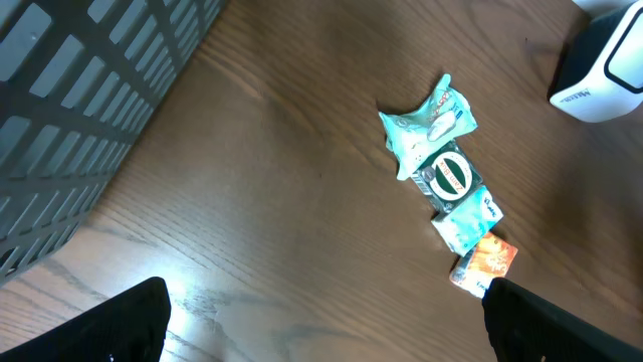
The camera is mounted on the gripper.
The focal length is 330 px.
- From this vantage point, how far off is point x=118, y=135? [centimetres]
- The depth is 25.6 cm.
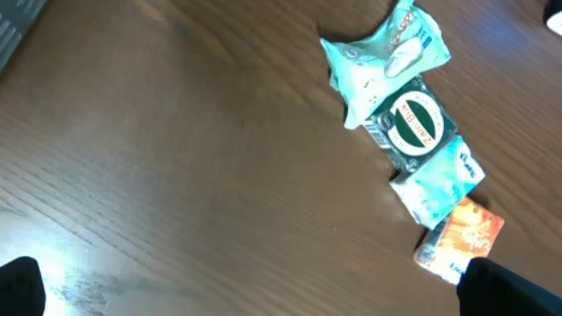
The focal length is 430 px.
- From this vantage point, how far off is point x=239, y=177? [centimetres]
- The depth is 36.3 cm.
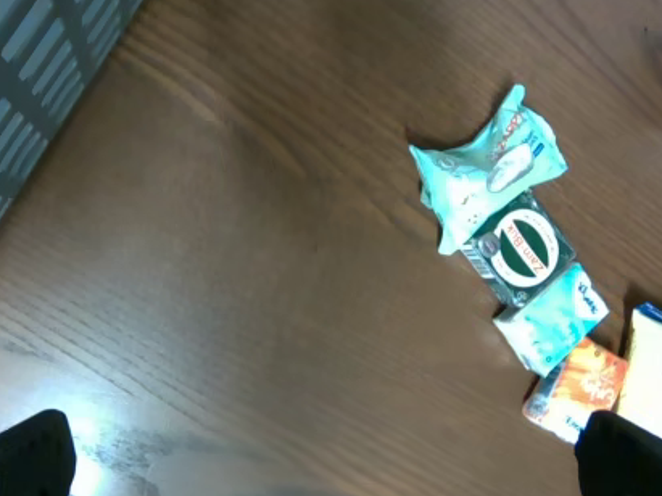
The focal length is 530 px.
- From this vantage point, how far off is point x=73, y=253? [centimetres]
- The depth is 32.4 cm.
